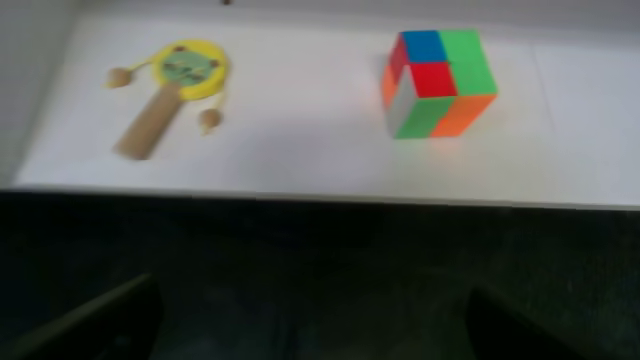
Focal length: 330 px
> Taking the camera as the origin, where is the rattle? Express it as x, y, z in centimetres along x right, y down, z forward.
(-9.3, -8.6, 23.7)
